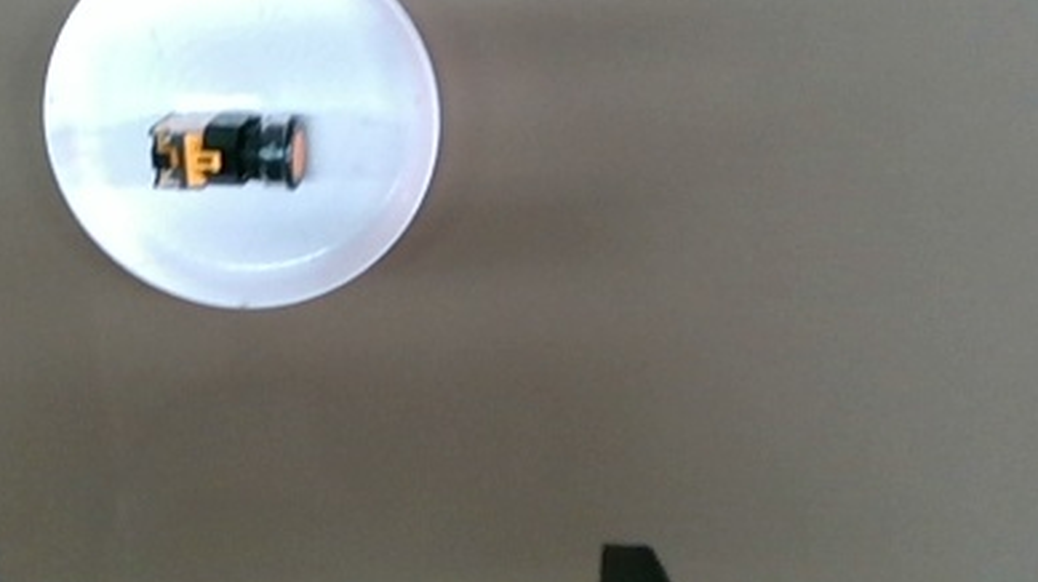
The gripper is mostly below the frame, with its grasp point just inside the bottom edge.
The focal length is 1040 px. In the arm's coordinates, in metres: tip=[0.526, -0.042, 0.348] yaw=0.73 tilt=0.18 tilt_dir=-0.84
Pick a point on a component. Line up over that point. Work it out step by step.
Component: pixel (198, 150)
Spot straight below the gripper: (344, 106)
Gap right in the image: about -0.066 m
Gap up in the image: about -0.012 m
Image right, in the arm's axes = (cos(yaw), sin(yaw)) = (cos(0.73), sin(0.73)) = (0.745, 0.667)
Image up, in the arm's axes = (-sin(yaw), cos(yaw)) = (-0.667, 0.745)
Move = gap right * image right + gap up * image up = -0.066 * (0.745, 0.667) + (-0.012) * (-0.667, 0.745) = (-0.041, -0.053) m
Goal = tip + move = (0.526, -0.042) + (-0.041, -0.053) = (0.485, -0.095) m
Length of the move = sqrt((-0.041)^2 + (-0.053)^2) = 0.067 m
Already lined up (within 0.02 m)? 0.067 >= 0.02, so no
